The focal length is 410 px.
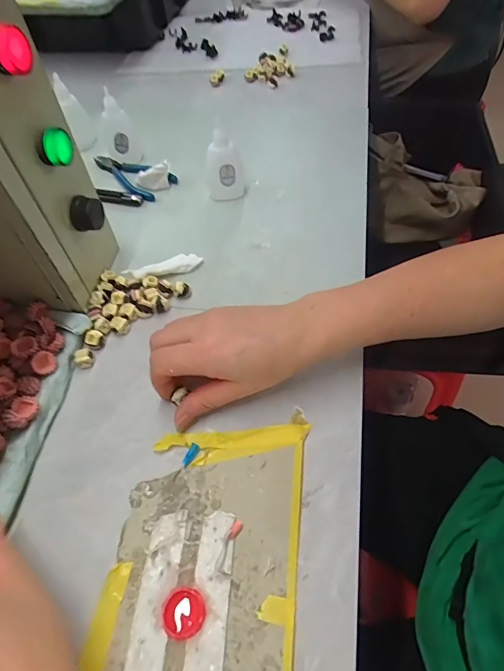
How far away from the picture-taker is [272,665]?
0.809 ft

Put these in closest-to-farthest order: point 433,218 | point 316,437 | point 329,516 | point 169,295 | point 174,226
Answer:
1. point 329,516
2. point 316,437
3. point 169,295
4. point 174,226
5. point 433,218

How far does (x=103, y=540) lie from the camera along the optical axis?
29.0 cm

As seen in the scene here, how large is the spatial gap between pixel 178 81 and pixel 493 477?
2.445ft

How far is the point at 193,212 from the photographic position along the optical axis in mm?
508

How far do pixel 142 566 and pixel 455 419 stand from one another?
0.42 metres

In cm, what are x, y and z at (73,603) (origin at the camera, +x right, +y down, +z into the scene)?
(-11.5, 17.3, 26.7)

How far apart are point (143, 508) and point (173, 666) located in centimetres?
9.6

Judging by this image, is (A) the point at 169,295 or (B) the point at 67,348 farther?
(A) the point at 169,295

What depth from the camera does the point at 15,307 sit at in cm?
39.5

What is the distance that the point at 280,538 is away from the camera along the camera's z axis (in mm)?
287

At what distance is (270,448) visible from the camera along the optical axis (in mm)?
322

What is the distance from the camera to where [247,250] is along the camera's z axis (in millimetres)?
450

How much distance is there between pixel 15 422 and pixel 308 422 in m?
0.23

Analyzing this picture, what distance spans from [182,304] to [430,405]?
2.072 ft

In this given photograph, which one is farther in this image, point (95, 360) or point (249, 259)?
point (249, 259)

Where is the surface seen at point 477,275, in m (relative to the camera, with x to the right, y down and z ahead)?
(0.171, -0.045, 0.315)

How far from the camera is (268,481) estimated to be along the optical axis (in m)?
0.31

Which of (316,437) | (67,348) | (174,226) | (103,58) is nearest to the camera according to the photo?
(316,437)

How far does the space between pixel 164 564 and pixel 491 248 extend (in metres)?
0.34

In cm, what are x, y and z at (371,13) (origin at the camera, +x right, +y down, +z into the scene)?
(23.0, -62.2, 80.2)

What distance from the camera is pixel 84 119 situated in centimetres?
59.0

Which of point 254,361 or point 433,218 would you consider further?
point 433,218
